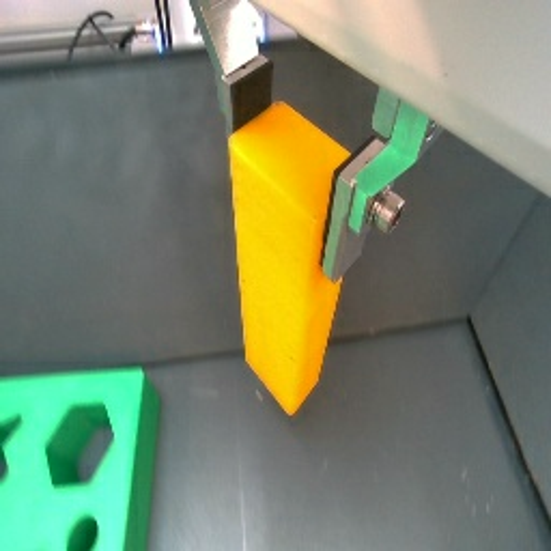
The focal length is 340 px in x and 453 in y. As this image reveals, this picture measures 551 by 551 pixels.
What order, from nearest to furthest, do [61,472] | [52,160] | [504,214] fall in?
[61,472], [52,160], [504,214]

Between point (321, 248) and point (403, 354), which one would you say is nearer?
point (321, 248)

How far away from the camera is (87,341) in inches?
12.94

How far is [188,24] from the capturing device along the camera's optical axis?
1.358ft

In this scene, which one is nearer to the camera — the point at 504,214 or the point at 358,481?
the point at 358,481

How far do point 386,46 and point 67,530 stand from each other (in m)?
0.291

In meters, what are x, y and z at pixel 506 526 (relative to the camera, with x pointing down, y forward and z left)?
(0.155, 0.278, -0.198)

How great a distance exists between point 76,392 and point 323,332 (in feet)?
0.713

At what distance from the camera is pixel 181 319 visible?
331 mm

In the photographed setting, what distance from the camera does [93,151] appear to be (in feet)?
0.972

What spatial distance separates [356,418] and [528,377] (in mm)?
157

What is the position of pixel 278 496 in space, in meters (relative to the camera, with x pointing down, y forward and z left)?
(0.142, 0.291, -0.008)

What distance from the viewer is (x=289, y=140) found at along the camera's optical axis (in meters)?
0.141

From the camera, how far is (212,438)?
0.313 meters

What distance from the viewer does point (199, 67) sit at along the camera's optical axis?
0.290 m

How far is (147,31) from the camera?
0.521 meters

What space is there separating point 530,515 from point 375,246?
214mm

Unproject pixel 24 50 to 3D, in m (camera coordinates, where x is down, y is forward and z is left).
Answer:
(-0.338, 0.662, 0.484)

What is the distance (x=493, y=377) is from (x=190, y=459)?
29.4 cm

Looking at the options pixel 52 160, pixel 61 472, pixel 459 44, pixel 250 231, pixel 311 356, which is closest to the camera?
pixel 459 44

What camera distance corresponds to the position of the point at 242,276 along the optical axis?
7.46 inches

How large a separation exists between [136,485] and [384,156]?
259 mm

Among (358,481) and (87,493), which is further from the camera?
(358,481)
